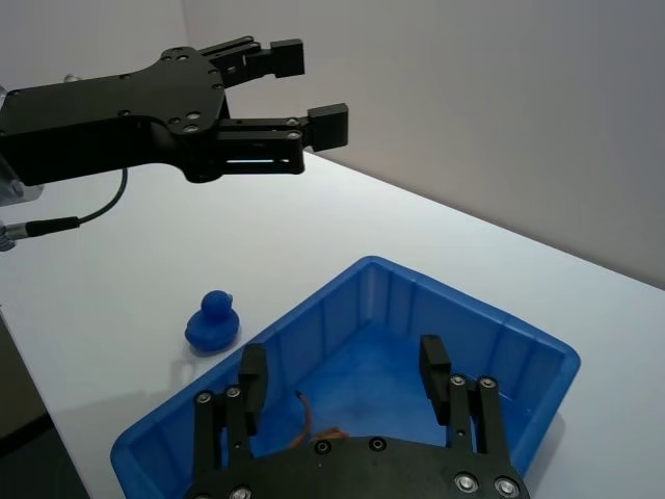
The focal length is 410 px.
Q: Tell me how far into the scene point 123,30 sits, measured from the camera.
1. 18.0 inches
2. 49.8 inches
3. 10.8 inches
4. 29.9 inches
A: 4
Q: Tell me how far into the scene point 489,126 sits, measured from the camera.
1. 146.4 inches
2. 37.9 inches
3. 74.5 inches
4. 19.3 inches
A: 4
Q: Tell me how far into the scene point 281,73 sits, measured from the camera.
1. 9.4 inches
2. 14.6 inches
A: 1
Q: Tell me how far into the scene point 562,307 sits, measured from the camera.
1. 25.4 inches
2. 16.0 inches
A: 2
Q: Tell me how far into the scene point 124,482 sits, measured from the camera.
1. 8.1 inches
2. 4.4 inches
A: 1
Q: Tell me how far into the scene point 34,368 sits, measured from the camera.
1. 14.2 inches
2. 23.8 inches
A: 1
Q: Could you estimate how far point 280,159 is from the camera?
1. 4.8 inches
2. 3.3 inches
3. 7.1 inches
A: 3
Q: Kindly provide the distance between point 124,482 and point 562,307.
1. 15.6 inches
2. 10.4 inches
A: 1
